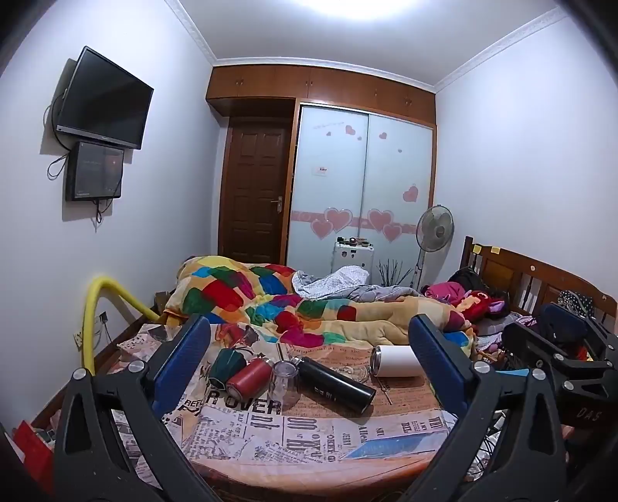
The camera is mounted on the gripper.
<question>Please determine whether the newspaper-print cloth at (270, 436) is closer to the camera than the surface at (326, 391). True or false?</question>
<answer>True.</answer>
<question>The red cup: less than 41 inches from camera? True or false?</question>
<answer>True.</answer>
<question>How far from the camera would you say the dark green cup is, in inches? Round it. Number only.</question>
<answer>18</answer>
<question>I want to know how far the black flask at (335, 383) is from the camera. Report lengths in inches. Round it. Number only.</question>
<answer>17</answer>
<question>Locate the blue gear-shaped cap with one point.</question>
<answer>No blue gear-shaped cap in this image.</answer>
